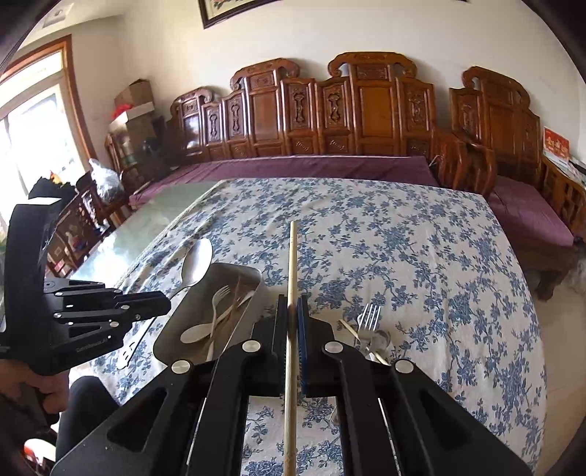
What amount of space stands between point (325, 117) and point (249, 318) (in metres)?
1.251

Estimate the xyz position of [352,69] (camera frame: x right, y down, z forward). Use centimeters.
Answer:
(34.9, -101.5, 95.6)

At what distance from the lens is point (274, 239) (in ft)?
1.663

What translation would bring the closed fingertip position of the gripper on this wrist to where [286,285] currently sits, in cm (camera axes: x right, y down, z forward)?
(-1.0, 3.2, 27.3)

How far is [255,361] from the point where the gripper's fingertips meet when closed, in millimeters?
57

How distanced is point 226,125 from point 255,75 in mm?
440

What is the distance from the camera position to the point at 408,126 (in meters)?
1.001

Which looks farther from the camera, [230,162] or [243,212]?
[230,162]

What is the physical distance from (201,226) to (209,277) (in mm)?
257

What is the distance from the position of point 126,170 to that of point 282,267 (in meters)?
1.769

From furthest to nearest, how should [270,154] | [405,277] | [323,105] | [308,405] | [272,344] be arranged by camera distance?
[270,154]
[323,105]
[405,277]
[308,405]
[272,344]

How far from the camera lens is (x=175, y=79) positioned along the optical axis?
1352mm

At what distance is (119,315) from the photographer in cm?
12.8

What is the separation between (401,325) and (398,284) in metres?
0.082

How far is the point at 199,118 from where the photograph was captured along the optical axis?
1.491 meters

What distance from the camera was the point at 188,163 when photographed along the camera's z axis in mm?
1733

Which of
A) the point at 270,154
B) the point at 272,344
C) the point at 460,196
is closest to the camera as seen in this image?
the point at 272,344

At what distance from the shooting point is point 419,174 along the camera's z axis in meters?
0.897

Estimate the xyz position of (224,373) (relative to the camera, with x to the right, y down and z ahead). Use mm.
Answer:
(-22, 41, 63)

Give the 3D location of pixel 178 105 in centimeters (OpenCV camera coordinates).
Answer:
(-98.0, -122.5, 148.2)

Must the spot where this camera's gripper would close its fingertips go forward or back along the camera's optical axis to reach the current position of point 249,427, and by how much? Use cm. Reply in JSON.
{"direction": "forward", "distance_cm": 9.0}

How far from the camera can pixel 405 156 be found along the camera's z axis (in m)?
1.093

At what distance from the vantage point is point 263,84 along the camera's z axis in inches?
46.77

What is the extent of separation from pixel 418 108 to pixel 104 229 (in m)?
2.009

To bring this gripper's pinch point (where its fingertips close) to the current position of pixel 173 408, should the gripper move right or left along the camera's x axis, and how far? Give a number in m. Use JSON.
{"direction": "left", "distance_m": 0.035}

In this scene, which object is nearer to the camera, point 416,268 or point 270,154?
point 416,268

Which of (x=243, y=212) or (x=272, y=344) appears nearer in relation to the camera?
(x=272, y=344)
